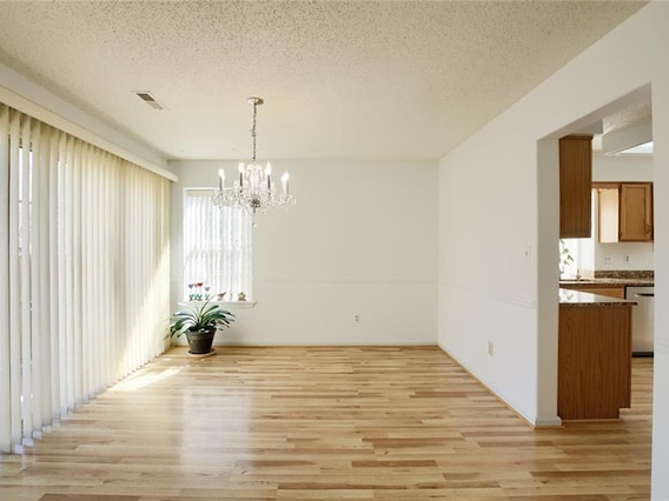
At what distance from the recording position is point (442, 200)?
515 cm

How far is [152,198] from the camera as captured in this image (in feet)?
15.0

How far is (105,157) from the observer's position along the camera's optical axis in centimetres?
355

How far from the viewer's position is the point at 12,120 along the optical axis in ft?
8.09

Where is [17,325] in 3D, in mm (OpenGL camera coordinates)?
(-2179, -513, -2451)

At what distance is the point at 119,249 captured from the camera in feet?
12.7

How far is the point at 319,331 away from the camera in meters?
5.23

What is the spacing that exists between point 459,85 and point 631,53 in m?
1.01

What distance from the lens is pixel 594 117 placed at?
234 cm

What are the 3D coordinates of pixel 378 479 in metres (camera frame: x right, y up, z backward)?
(0.26, -1.37, -2.19)

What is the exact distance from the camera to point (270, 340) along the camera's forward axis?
17.0 ft

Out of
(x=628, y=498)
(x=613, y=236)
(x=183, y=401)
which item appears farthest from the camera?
(x=613, y=236)

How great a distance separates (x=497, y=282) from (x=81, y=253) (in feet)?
12.5

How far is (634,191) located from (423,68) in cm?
437

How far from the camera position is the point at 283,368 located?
166 inches

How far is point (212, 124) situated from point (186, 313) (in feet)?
8.52

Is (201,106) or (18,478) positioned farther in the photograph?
(201,106)

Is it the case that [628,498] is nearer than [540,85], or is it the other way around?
[628,498]

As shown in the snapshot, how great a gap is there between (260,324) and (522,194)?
12.1 feet

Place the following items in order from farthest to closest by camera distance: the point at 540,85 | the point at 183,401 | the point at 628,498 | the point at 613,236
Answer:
the point at 613,236 → the point at 183,401 → the point at 540,85 → the point at 628,498

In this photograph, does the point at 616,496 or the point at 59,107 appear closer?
the point at 616,496

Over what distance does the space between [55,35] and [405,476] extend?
328cm

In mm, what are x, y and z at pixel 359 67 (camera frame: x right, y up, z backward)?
(165, 1205, -2410)
